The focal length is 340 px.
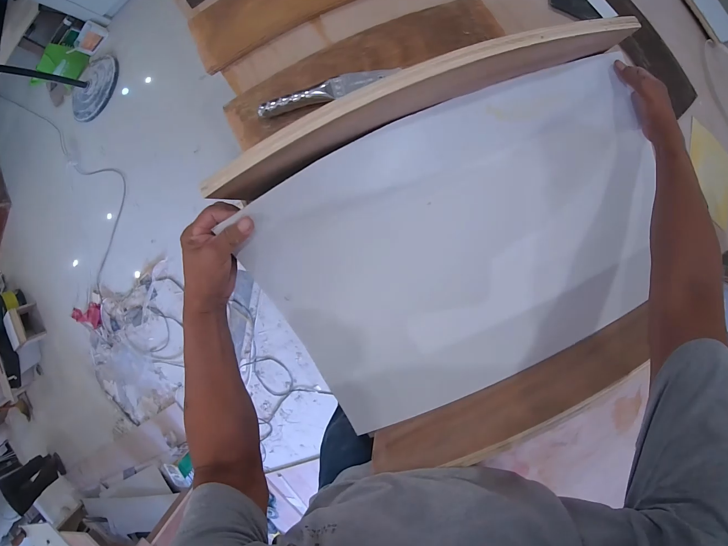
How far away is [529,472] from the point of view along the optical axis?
52.5cm

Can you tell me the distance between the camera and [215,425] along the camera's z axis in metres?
0.333

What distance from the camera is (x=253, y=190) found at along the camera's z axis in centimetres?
36.1

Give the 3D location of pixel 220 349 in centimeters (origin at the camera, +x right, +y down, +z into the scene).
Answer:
(-17.0, 8.9, 36.9)

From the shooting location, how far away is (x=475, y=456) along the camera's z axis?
0.348 meters

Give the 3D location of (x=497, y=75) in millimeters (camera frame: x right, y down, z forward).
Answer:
(168, -253, 352)

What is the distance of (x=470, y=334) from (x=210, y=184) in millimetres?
392

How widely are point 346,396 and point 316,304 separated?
0.152 meters

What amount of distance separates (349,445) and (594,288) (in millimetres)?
534

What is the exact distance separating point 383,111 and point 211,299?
287 mm

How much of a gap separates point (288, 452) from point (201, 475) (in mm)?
1304

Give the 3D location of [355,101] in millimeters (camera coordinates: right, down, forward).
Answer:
(-8, -164, 293)

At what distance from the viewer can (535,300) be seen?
1.474 ft

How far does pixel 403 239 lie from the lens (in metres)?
0.446

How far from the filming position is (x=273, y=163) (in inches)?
12.99

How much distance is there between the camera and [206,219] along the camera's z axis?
0.357 meters

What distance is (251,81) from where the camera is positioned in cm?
44.8

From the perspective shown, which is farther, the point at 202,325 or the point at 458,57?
the point at 202,325

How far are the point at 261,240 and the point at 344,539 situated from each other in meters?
0.343
